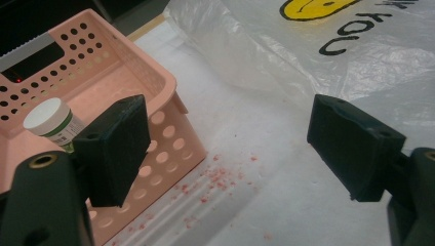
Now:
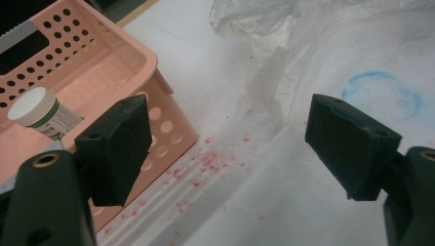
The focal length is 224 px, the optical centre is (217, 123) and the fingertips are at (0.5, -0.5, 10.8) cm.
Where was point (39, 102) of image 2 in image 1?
[54, 112]
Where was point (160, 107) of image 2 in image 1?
[174, 125]
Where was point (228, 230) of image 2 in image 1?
out of view
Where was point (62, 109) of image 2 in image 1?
[74, 119]
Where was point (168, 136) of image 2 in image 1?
[179, 153]
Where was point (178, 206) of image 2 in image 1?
[185, 222]
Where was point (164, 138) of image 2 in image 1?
[175, 155]
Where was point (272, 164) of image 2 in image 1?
[278, 184]
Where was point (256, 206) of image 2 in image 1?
[263, 225]
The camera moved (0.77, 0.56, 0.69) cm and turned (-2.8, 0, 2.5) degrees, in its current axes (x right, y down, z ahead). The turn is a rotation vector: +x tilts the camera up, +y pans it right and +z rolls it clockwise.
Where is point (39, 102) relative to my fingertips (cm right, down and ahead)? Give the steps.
Same point in image 1: (54, 112)
Lens distortion: small
With the camera's turn undone = (54, 112) rotated by (2.8, 0, -2.5) degrees = (53, 108)
Parallax in x = 53 - 39 = 14 px
Pixels from centre = 53 - 217 = -164 px
Depth = (focal length × move right - pixels from centre × move ahead) / parallax = (224 × 0.77 - (-164) × 0.69) / 14 = (172.48 - (-113.16)) / 14 = 285.64 / 14 = 20.4 cm
Right of the camera ≈ -16.5 cm
Down from the camera ≈ -1.9 cm
Offset = (right, down, depth) - fingertips = (-16.5, -1.9, 20.4) - (0.5, -0.5, 10.8) = (-17.0, -1.4, 9.6) cm
If I closed now, would that point be between the fingertips? no
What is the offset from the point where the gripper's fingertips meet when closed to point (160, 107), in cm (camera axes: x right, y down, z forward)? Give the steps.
Same point in image 1: (174, 125)
Lens distortion: small
With the camera's turn undone = (174, 125) rotated by (2.8, 0, -2.5) degrees = (174, 116)
Parallax in x = 174 - 160 = 14 px
Pixels from centre = 174 - 217 = -43 px
Depth = (focal length × move right - pixels from centre × move ahead) / parallax = (224 × 0.77 - (-43) × 0.69) / 14 = (172.48 - (-29.67)) / 14 = 202.15 / 14 = 14.4 cm
Right of the camera = (x - centre x) × depth / focal length = (160 - 217) × 14.4 / 224 = -3.7 cm
Down from the camera = (y - centre y) × depth / focal length = (107 - 123) × 14.4 / 224 = -1.0 cm
Offset = (right, down, depth) - fingertips = (-3.7, -1.0, 14.4) - (0.5, -0.5, 10.8) = (-4.2, -0.5, 3.6) cm
If I closed now, would that point be between the fingertips? no
